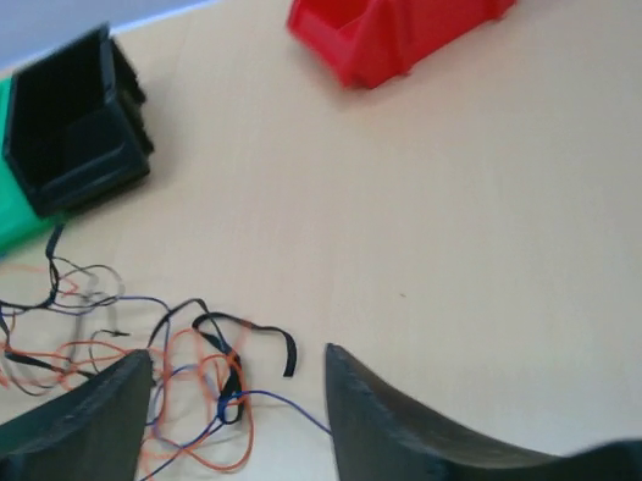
For alignment with the red bin at (x=369, y=42), would you move the gripper left or right?
=> right
Along the approach direction, how far is the red bin at (x=369, y=42) past the fingertips? Roughly is fine.
=> roughly 31 centimeters
